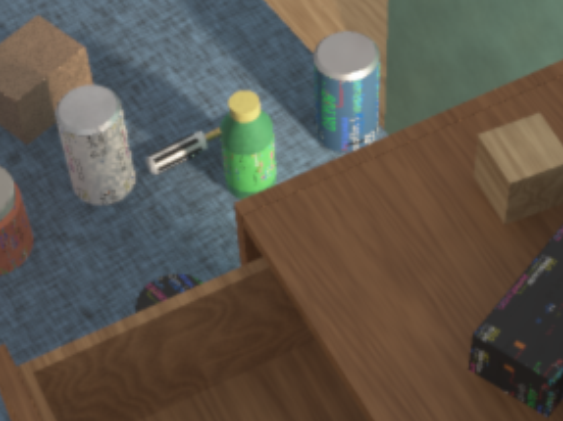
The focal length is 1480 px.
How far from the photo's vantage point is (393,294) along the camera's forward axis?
0.787 metres

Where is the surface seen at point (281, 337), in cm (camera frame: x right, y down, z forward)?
(0.0, 7.8, 90.9)

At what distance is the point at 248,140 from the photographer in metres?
1.466

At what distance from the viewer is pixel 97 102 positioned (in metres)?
1.466

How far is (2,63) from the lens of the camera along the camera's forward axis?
157.2 centimetres

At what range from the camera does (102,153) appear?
1473 millimetres

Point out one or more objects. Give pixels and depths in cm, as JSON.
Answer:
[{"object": "cube", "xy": [522, 169], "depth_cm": 78.8}, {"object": "bottle", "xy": [248, 145], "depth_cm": 146.9}]

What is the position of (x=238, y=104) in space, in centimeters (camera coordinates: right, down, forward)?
(-4.2, -10.3, 145.3)

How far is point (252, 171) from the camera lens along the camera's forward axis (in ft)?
4.920

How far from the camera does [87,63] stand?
1600 millimetres

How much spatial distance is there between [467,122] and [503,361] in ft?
0.583

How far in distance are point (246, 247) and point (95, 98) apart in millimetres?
657

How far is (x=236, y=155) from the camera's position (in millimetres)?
1482
